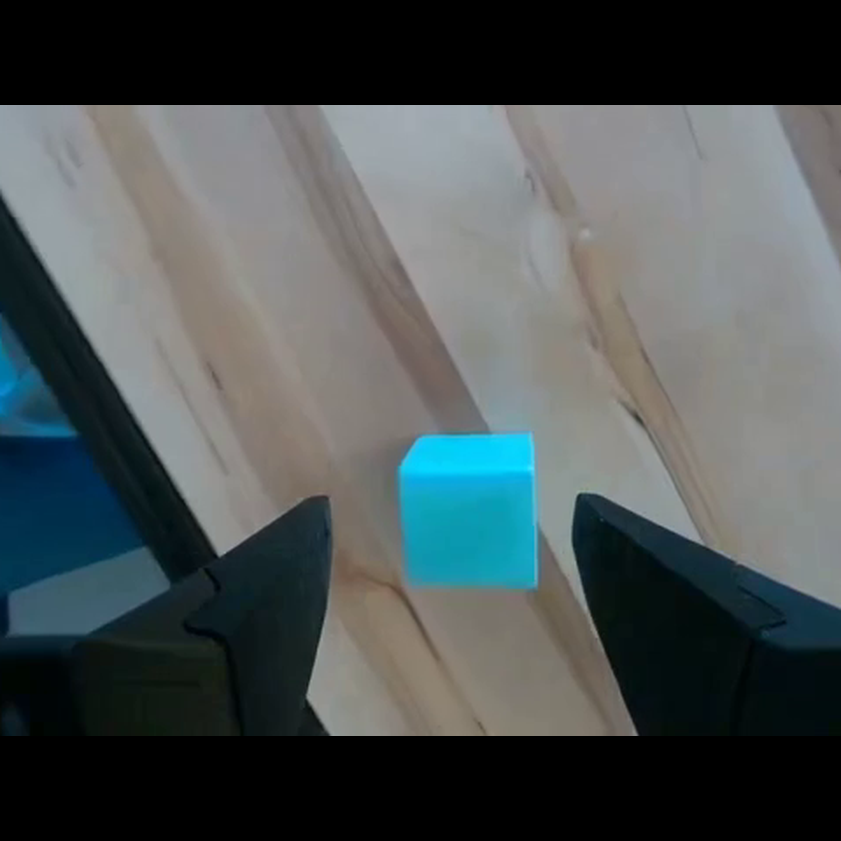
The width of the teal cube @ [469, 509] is 3.1 cm.
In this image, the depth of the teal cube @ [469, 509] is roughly 12.7 cm.
